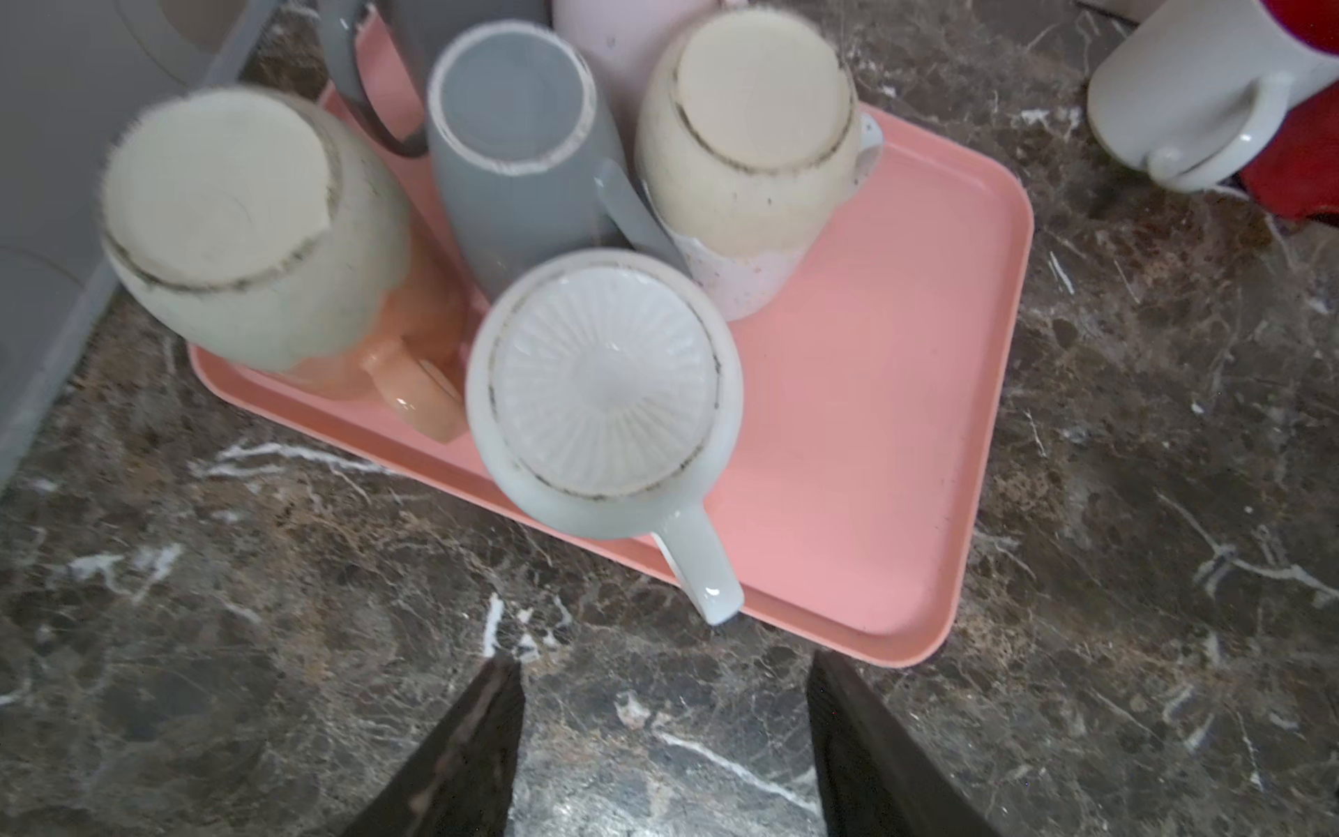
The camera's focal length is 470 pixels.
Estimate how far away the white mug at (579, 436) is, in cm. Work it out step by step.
Real size ≈ 8.4 cm
Endpoints: (474, 437), (739, 436)
Apparent size = √((739 − 474)² + (437 − 436)²) = 265 px
Distance = focal length × real size ÷ apparent size = 470 × 8.4 ÷ 265 = 14.9 cm
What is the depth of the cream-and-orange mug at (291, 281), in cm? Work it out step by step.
Real size ≈ 8.1 cm
Endpoints: (257, 369), (351, 132)
Apparent size = √((351 − 257)² + (369 − 132)²) = 255 px
Distance = focal length × real size ÷ apparent size = 470 × 8.1 ÷ 255 = 14.9 cm
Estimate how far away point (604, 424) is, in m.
0.15
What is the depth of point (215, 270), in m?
0.14
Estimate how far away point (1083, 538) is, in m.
0.25
